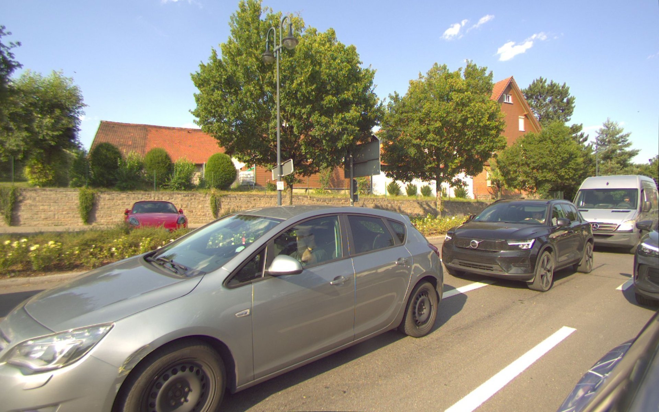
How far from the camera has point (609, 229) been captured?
10.7 m

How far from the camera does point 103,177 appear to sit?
19.9m

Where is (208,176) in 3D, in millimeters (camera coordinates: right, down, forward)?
(-7646, -1605, 22352)

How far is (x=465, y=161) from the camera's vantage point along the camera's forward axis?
19.4m

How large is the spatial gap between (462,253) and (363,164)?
9.09 metres

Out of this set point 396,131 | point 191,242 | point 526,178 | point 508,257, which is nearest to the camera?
point 191,242

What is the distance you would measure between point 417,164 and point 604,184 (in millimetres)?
8069

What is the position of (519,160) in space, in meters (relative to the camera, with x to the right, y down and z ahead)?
(13.53, -2.75, 23.71)

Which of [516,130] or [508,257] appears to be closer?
[508,257]

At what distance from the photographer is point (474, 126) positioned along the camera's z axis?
55.0 feet

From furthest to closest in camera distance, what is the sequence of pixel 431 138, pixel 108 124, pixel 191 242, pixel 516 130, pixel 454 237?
pixel 108 124, pixel 516 130, pixel 431 138, pixel 454 237, pixel 191 242

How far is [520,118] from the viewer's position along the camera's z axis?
3685cm

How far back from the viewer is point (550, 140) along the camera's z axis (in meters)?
22.9

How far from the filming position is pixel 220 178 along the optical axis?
22.3m

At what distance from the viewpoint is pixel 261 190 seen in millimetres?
24775

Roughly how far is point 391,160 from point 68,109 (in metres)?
19.5

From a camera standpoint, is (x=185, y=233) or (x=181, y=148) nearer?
(x=185, y=233)

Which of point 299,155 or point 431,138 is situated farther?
point 431,138

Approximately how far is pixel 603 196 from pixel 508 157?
11.2 meters

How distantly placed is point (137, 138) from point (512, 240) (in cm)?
4097

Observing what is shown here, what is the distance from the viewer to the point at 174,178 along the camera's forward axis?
21.4m

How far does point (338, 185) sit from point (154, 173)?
46.0 ft

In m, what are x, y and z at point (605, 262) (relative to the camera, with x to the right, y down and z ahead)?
(7.30, 1.52, 8.87)
